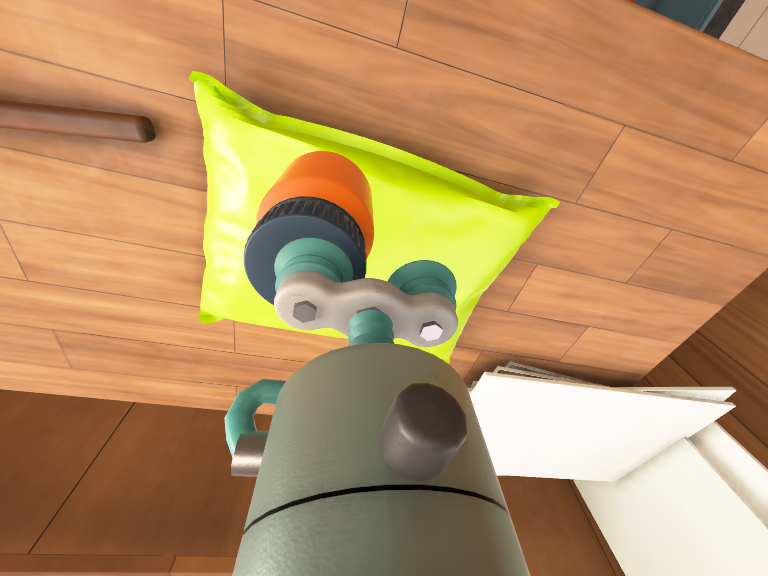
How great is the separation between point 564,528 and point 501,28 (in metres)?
1.570

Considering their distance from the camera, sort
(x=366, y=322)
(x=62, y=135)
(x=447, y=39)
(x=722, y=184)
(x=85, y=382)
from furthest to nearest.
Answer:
(x=85, y=382), (x=722, y=184), (x=62, y=135), (x=447, y=39), (x=366, y=322)

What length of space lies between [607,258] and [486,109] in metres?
0.373

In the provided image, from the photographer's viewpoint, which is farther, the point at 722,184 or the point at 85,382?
the point at 85,382

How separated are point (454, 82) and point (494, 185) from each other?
6.26 inches

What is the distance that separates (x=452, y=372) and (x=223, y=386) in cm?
80.6

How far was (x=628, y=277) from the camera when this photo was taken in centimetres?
60.0

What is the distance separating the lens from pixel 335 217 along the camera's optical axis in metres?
0.120

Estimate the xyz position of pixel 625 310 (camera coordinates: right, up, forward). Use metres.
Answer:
(0.522, -0.049, 0.652)

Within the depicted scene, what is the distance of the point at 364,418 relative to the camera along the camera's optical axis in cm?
5.4

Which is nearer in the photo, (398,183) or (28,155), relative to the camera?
(398,183)

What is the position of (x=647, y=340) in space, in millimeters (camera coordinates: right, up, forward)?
(622, -124, 711)

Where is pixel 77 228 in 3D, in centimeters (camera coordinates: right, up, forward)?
(-49.5, 9.6, 48.7)

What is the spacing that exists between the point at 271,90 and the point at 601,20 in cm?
41.9

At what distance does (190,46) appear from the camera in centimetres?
36.4

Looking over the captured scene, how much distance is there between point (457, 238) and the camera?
44.2 cm

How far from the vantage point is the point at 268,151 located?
367 mm

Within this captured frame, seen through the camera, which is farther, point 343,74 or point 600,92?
point 600,92

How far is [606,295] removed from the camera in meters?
0.624

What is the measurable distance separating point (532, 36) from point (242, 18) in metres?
0.350

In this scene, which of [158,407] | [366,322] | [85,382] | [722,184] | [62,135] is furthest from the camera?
[158,407]

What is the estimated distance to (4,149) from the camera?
41.7 centimetres

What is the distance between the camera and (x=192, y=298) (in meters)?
0.578
